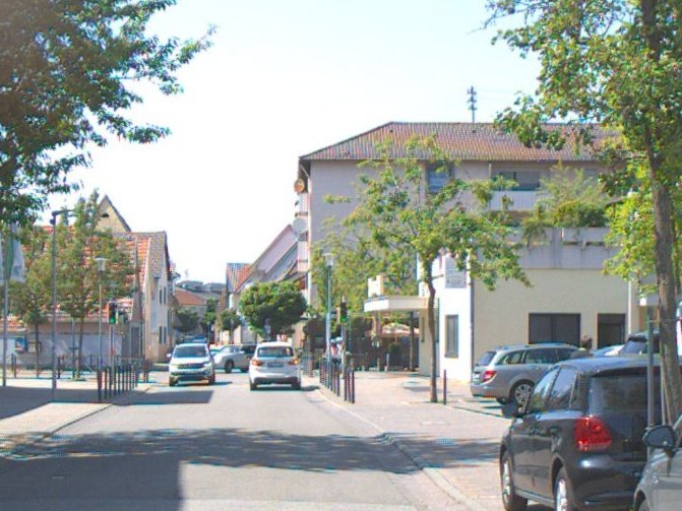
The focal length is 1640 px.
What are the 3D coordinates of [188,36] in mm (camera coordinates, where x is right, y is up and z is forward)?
(-2618, 3574, 28294)

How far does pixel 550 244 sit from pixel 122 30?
1267 inches

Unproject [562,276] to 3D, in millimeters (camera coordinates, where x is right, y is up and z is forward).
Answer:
(7893, -751, 58941)

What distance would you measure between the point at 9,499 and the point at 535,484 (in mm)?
5984

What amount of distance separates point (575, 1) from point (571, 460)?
11.7ft

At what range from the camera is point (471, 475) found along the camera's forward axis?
63.7 ft

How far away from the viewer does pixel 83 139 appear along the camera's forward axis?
2872cm

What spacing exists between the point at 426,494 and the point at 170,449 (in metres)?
7.33

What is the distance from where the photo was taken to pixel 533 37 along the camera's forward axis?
12860 mm

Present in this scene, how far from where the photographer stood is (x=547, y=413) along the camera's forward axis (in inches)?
570

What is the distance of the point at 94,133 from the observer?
2872 cm

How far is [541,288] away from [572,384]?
45882 millimetres

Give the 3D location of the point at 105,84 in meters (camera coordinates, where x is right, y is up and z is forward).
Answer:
(-3.78, 2.59, 26.40)

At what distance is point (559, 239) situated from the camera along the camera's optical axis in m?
58.9

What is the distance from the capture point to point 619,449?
13000 mm

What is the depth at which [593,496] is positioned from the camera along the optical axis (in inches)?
509

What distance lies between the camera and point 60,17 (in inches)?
1059
